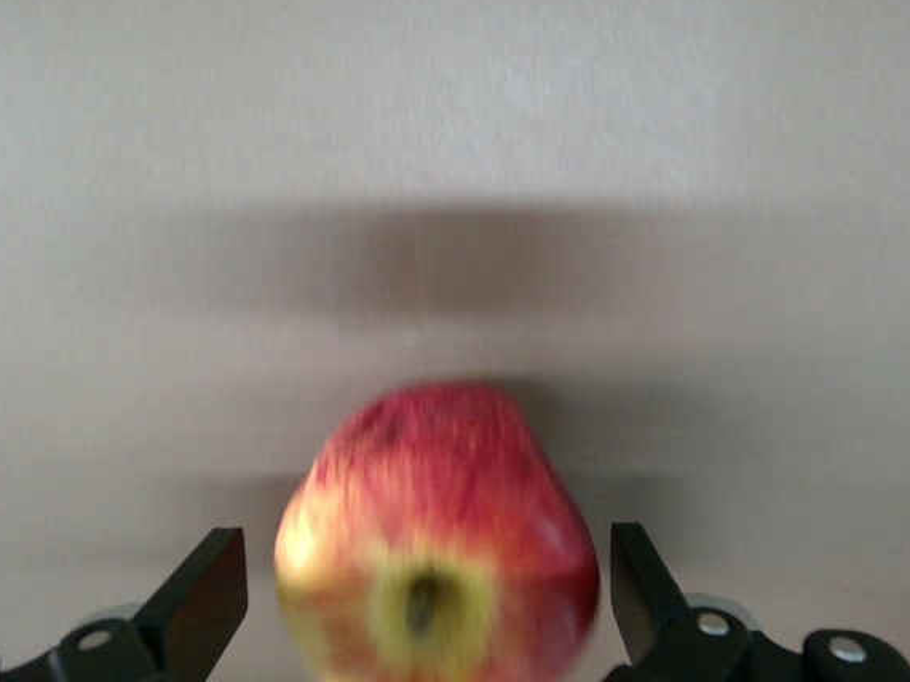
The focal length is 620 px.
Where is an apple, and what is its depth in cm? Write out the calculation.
Position in the image: (436, 561)
Endpoints: (278, 532), (588, 532)
Apparent size = 588 - 278 = 310 px
Actual size ≈ 6.5 cm
Depth = focal length · actual size / apparent size = 620 · 6.5 / 310 = 13.0 cm
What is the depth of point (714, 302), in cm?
16.3
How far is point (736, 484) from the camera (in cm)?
17.3
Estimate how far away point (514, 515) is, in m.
0.12
